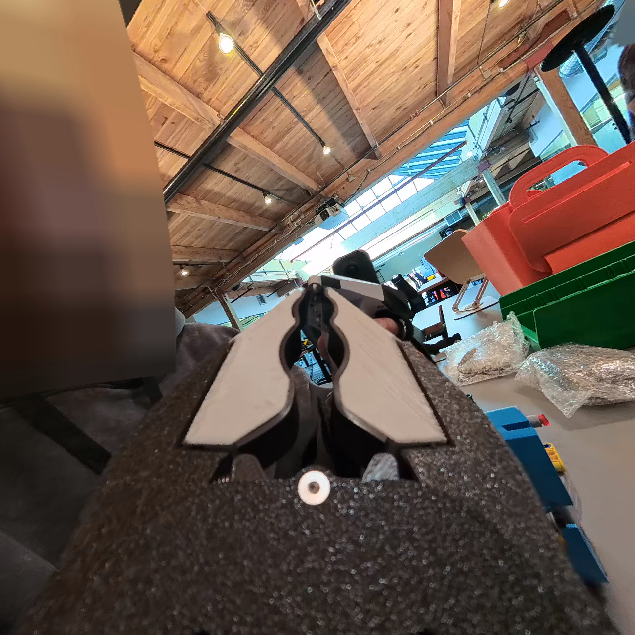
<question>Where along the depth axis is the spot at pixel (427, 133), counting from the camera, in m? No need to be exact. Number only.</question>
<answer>4.59</answer>
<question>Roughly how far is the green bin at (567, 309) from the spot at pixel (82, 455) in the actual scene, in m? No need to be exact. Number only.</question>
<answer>0.61</answer>
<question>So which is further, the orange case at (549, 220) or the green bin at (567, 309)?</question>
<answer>orange case</answer>
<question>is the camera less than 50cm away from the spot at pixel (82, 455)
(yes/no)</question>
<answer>yes</answer>
